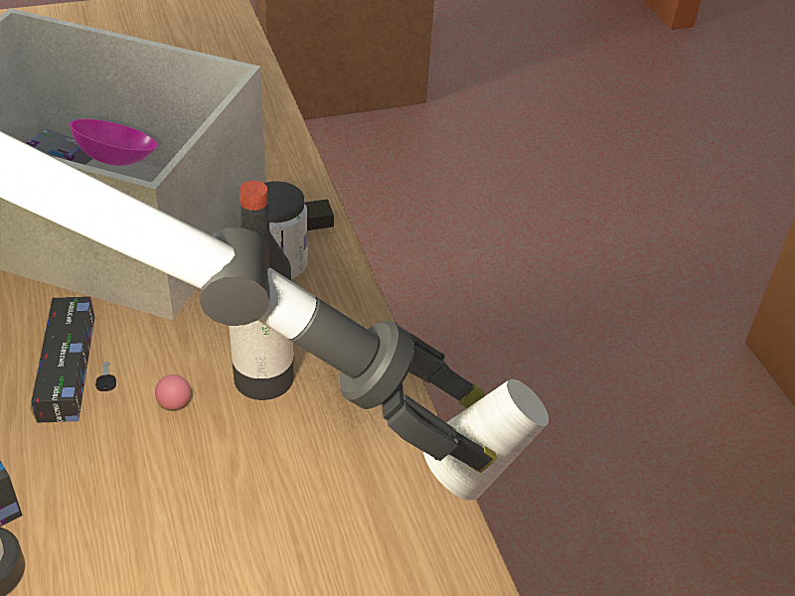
**Question:** I'd like the distance from the camera to the bowl near (113,138). Reply in plain English.
**Answer:** Measured from the camera, the bowl near (113,138) is 1.51 m away.

**Question:** Pick the farther one: the spot at pixel (165,78) or the key near (105,379). Reply in plain English.
**Answer:** Looking at the spot at pixel (165,78) and the key near (105,379), the one further back is the spot at pixel (165,78).

**Question:** Measure how much further back the spot at pixel (566,440) is relative to the spot at pixel (156,287). Reply in plain English.
**Answer:** Depth-wise, the spot at pixel (566,440) exceeds the spot at pixel (156,287) by 1.01 m.

**Question:** The ball near (172,391) to the bowl near (113,138), how far? Reply in plain English.
**Answer:** The 3D distance between the ball near (172,391) and the bowl near (113,138) comes to 0.45 m.

**Question:** what depth is the spot at pixel (437,405) at
Reply in plain English.
**Answer:** The distance from the camera to the spot at pixel (437,405) is 2.43 m.

